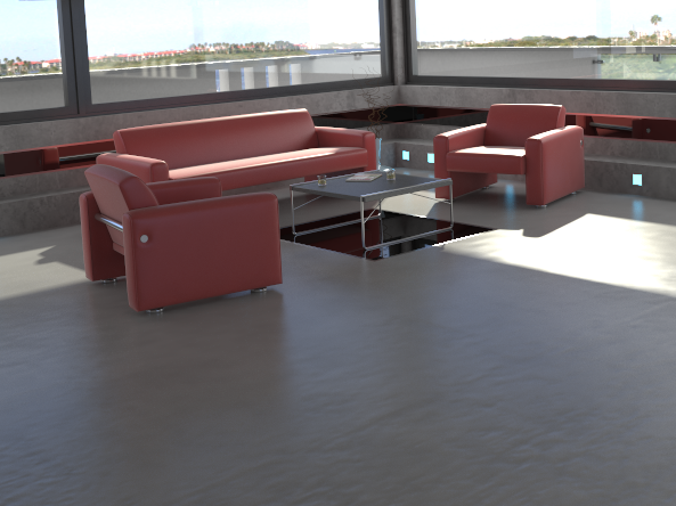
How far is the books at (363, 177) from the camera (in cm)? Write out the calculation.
Edge pixels: (346, 179), (381, 176)
True span ≈ 31.8 cm
Span in pixels = sqrt((381 - 346)^2 + (179 - 176)^2) = 35 px
Focal length ≈ 1010 px
Distance from the camera = focal length * true span / span in pixels = 1010 * 31.8 / 35 = 917.7 cm
